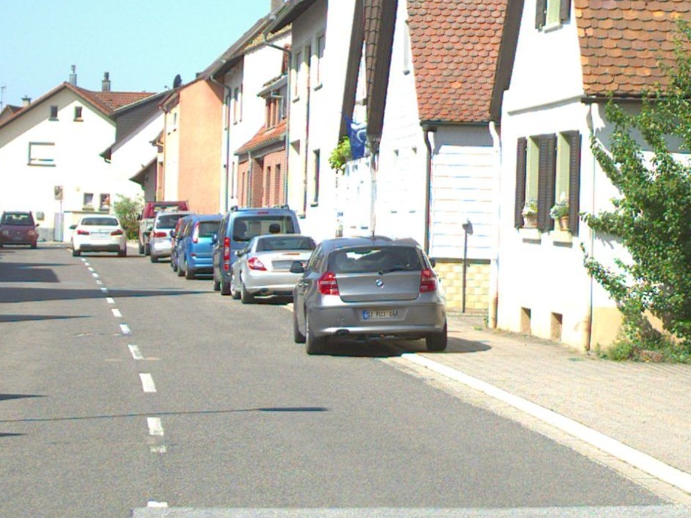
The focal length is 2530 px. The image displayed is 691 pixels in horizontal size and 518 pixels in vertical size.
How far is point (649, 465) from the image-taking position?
1707 cm

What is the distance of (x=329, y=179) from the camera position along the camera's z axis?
65943 mm

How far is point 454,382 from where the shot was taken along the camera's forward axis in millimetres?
25647

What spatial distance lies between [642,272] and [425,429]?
37.3ft

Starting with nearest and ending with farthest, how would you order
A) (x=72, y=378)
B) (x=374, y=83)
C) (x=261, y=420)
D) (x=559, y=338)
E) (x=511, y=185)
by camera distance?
(x=261, y=420) < (x=72, y=378) < (x=559, y=338) < (x=511, y=185) < (x=374, y=83)

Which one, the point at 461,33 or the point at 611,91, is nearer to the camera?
the point at 611,91

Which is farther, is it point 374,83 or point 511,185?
point 374,83

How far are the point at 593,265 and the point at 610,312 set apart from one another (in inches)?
64.2

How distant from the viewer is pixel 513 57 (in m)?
44.9

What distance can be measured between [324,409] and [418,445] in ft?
10.9

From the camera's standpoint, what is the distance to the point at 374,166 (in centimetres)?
5701

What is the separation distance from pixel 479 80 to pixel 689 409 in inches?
917

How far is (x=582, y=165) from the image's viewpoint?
3347 cm

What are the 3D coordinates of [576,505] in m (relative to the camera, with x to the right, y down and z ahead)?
(1.37, 1.45, 14.95)

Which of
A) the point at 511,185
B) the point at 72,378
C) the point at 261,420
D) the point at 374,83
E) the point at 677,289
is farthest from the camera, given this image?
the point at 374,83

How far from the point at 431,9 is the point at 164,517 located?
32302 mm

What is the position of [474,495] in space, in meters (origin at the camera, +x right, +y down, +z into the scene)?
(0.78, 1.42, 15.30)

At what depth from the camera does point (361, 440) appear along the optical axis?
18.8 m

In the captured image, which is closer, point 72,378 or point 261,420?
point 261,420

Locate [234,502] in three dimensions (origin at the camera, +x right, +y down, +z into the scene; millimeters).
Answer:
(-650, 1420, 14892)

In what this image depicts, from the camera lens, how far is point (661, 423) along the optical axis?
2030cm

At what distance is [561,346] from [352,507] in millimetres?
17205

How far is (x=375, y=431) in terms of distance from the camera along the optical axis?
19.5m
